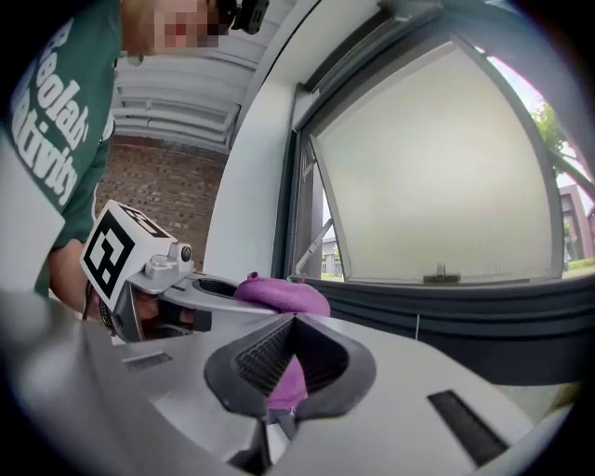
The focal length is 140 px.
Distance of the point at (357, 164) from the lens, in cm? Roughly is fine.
45 centimeters, roughly.
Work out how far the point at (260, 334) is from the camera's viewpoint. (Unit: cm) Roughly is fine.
Its depth is about 7 centimeters.
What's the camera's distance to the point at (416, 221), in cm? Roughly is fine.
The point at (416, 221) sits about 31 centimeters away.
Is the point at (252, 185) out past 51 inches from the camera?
No
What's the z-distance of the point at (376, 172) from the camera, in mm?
394 millimeters or so.
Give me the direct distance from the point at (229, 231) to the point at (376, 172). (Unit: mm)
Estimated: 533 millimeters.
